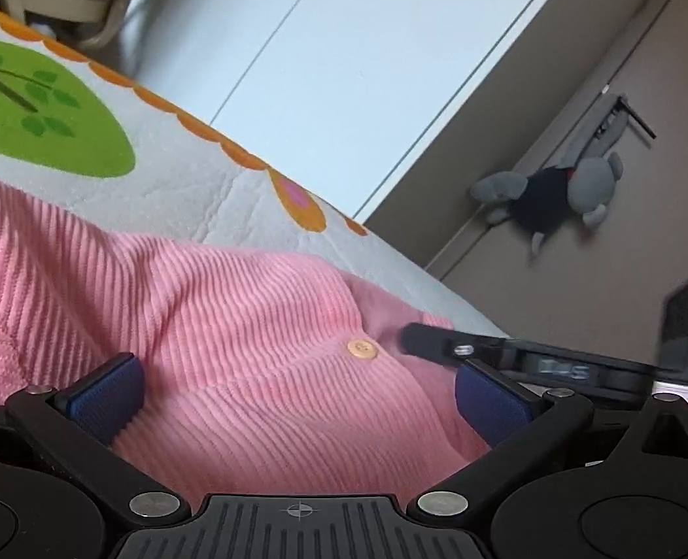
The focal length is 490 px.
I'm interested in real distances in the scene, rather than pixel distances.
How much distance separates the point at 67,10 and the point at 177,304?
0.90 meters

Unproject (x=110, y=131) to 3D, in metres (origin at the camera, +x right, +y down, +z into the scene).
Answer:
(-0.142, -0.090, 0.265)

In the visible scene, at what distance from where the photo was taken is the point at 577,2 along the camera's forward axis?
683 mm

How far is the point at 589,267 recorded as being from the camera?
1.06 metres

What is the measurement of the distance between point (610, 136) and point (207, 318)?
112.3 centimetres

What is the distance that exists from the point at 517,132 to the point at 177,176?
0.89 m

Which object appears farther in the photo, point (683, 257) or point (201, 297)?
point (683, 257)

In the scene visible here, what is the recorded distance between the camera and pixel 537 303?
3.693ft

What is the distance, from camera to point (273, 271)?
18.5 centimetres

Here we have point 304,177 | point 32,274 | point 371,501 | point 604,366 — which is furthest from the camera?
point 304,177

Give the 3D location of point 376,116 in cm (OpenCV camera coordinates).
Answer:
(5.4, -25.8, 74.9)

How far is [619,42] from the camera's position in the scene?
990mm

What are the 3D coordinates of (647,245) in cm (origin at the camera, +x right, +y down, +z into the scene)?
(72.0, -6.6, 99.4)

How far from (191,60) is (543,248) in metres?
0.91

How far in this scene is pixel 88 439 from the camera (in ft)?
0.25

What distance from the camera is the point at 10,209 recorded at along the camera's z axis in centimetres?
11.2

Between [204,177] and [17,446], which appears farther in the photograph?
[204,177]

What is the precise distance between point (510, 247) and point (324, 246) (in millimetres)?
913

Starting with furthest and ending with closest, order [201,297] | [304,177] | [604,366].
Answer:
[304,177]
[604,366]
[201,297]

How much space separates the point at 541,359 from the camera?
214 millimetres

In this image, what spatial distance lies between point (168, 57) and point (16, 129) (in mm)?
894

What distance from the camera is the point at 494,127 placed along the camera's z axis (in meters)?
0.85

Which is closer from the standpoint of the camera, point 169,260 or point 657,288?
point 169,260
